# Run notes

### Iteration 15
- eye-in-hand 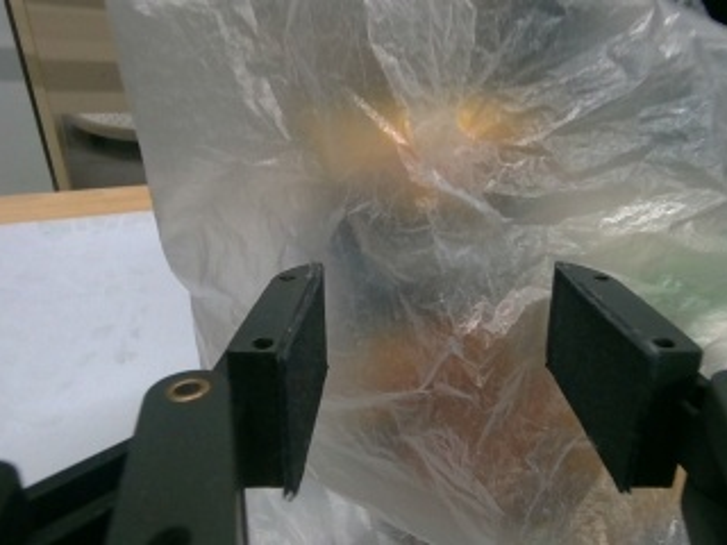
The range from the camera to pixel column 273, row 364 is seven centimetres.
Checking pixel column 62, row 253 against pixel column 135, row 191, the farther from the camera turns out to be pixel column 135, row 191.
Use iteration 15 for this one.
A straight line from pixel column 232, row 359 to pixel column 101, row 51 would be one hundred forty-four centimetres long.
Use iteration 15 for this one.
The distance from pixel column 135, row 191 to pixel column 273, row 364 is fifty-one centimetres.

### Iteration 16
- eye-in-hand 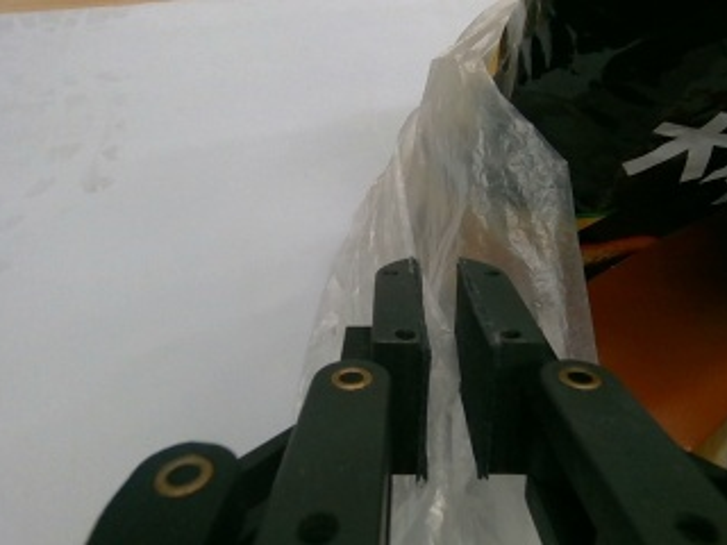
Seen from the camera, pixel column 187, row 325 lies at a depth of eighteen centimetres.
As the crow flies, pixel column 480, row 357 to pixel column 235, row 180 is eighteen centimetres.

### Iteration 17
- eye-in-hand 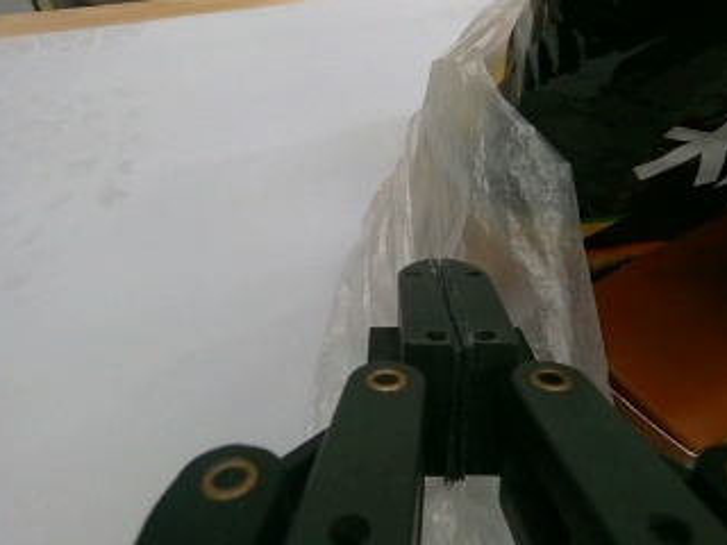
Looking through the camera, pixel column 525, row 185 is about ten centimetres away.
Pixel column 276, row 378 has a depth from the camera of seventeen centimetres.
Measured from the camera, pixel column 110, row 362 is eighteen centimetres away.
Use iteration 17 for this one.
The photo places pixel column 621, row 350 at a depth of twelve centimetres.
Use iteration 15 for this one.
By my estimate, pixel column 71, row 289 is thirty-seven centimetres from the camera.

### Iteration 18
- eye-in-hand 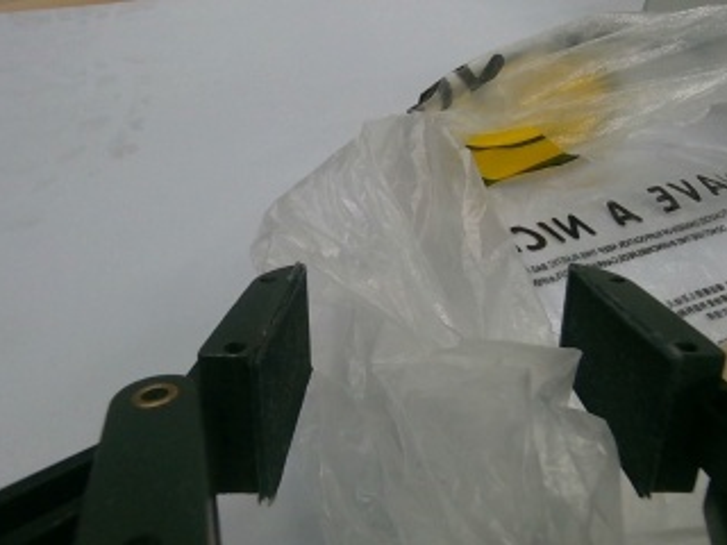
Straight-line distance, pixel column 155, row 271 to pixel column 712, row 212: twenty-five centimetres.
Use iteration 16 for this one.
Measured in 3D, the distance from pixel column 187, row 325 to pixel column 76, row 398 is four centimetres.

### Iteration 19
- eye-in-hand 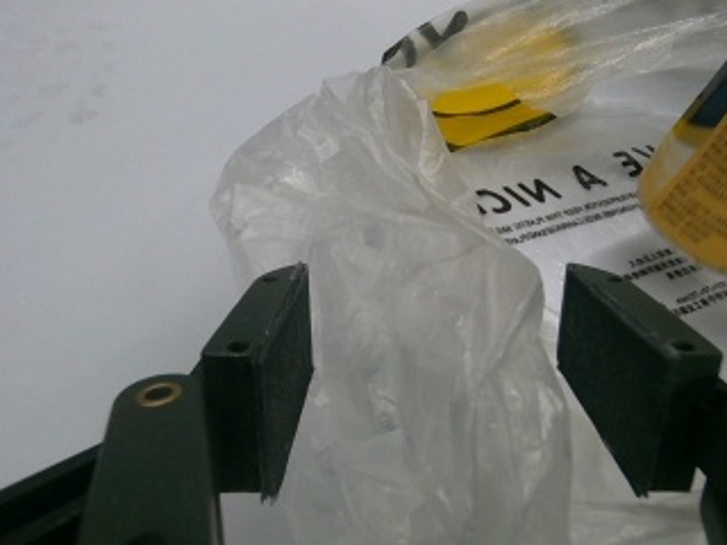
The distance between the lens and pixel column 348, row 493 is twelve centimetres.
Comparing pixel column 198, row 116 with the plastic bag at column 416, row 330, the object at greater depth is pixel column 198, row 116.
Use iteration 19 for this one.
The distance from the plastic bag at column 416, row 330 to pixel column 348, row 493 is six centimetres.
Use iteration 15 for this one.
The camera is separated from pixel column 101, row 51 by one hundred twenty-four centimetres.
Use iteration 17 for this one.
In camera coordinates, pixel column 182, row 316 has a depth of nineteen centimetres.
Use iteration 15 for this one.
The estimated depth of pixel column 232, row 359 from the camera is seven centimetres.
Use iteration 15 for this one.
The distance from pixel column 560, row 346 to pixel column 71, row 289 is thirty-seven centimetres.
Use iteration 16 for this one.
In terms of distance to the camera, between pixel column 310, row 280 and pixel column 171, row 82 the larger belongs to pixel column 171, row 82.
